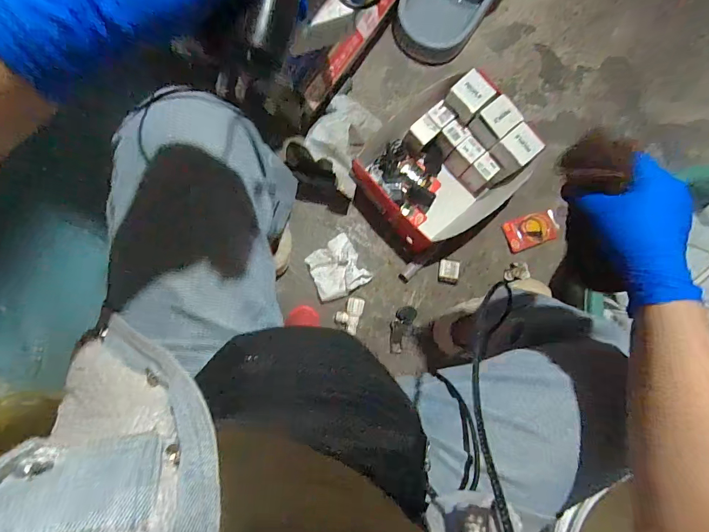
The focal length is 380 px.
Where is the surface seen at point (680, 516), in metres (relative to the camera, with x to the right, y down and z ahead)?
(0.219, 0.168, 0.256)

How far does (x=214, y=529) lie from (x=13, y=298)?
84.3 cm

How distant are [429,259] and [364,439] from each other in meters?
0.511

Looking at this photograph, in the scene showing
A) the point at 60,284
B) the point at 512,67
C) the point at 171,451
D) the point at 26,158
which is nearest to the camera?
the point at 171,451

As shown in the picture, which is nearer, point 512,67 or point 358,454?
point 358,454

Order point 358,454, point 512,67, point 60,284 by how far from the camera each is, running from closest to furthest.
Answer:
point 358,454 → point 60,284 → point 512,67

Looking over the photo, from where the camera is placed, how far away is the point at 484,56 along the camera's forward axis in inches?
35.07

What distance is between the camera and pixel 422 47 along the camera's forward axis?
868mm

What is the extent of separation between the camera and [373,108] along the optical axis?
2.765ft

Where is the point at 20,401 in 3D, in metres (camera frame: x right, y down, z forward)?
(-0.521, 0.212, 0.594)

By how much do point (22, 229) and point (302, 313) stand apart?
0.569 m

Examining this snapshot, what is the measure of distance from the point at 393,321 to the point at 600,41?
32.40 inches

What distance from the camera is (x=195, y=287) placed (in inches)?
14.03

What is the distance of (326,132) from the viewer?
0.716m

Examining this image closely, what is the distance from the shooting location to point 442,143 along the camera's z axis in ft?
2.670

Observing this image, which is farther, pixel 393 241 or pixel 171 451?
pixel 393 241

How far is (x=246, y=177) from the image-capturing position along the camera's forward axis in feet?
1.260

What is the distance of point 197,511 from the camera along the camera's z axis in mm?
164

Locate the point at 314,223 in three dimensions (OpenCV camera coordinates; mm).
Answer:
(-82, -88, 789)

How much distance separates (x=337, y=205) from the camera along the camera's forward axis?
0.796m

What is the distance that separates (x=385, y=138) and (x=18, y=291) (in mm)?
786

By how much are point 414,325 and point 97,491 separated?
67.2cm
